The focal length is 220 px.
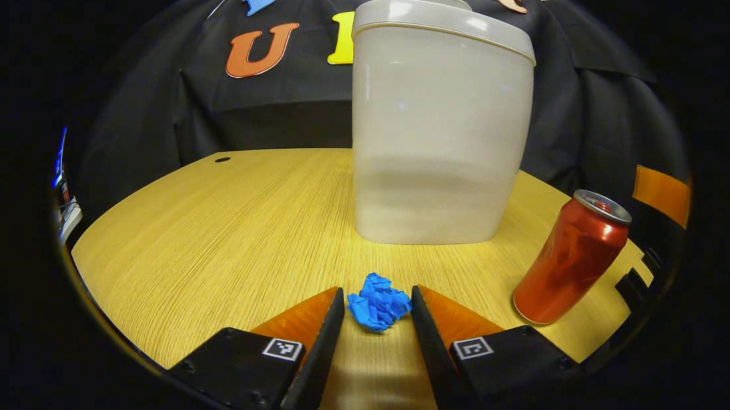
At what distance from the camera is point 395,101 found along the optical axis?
149 mm

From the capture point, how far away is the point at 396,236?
0.730 feet

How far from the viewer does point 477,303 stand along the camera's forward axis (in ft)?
0.467

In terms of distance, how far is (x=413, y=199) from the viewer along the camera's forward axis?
19.8 cm

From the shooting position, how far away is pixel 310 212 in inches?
11.36

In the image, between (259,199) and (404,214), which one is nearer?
(404,214)

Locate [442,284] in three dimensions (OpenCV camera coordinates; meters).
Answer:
(0.067, 0.080, 0.168)

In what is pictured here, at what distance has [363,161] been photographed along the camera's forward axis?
0.615ft

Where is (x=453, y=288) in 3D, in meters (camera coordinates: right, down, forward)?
(0.076, 0.084, 0.162)

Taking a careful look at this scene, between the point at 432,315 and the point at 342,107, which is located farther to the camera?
the point at 342,107

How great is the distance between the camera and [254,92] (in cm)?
57.1

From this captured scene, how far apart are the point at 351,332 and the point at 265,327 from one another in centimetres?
6.4

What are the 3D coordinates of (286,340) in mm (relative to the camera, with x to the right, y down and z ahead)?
(-37, 70, 74)

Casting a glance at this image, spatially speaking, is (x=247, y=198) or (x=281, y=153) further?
(x=281, y=153)

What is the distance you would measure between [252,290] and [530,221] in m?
0.376

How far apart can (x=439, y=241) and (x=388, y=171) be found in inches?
4.22

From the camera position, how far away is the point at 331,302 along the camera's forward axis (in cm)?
12.3

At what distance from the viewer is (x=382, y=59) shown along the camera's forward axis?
131mm

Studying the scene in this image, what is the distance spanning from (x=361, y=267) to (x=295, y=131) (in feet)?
1.996

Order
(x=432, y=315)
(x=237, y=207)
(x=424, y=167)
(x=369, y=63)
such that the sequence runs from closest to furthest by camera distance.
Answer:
1. (x=432, y=315)
2. (x=369, y=63)
3. (x=424, y=167)
4. (x=237, y=207)

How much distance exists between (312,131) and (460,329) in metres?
0.690

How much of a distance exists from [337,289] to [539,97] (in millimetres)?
896

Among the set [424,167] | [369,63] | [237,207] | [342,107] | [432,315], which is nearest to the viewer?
[432,315]
